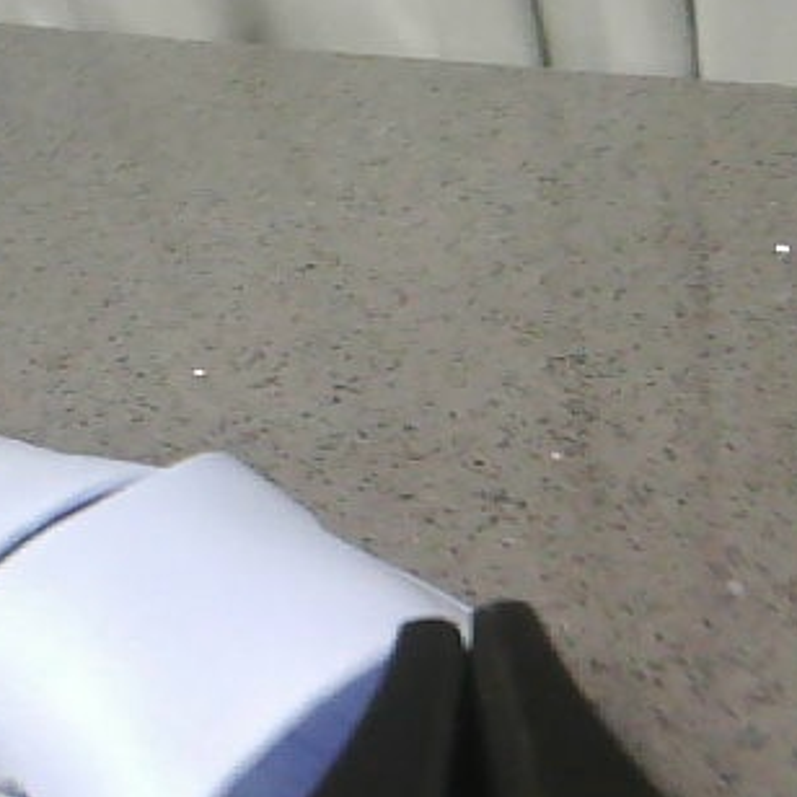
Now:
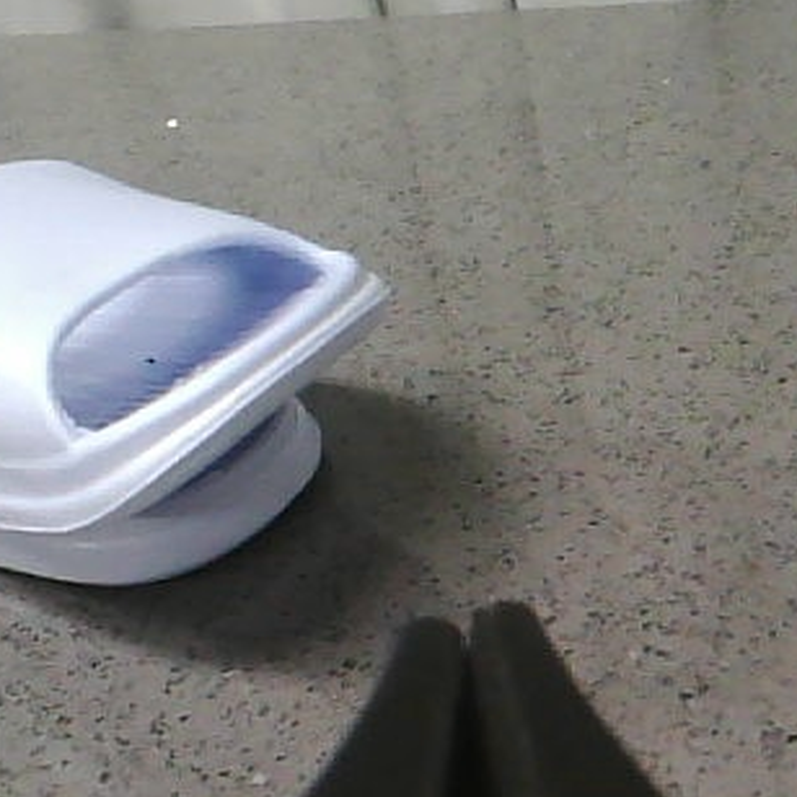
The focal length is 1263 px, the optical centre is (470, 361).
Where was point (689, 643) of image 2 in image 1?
out of view
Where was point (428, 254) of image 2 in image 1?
[595, 465]
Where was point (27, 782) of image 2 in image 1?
out of view
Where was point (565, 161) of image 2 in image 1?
[757, 339]
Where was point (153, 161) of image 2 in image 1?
[289, 256]
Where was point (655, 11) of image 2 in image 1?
out of view
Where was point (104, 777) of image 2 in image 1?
out of view
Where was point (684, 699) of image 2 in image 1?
out of view
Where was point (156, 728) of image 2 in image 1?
out of view
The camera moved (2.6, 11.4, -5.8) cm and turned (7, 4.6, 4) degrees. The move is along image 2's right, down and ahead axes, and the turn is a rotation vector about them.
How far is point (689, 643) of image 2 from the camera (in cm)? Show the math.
In image 1: out of view, so can't triangulate
Depth by eye ≈ 27.1 cm
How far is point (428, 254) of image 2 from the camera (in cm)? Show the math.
In image 1: (595, 465)
Lens distortion: small
Without the rotation = (595, 465) rotated by (-7, -4.6, -4) degrees = (507, 616)
Shift in y = 616 - 254 = 362 px
Pixels from centre = 616 - 361 = 255 px
Depth = (focal length * move down - pixels from centre * move ahead) / shift = (1263 * 11.4 - 255 * (-5.8)) / 362 = (14398.2 - (-1479)) / 362 = 15877.2 / 362 = 43.9 cm
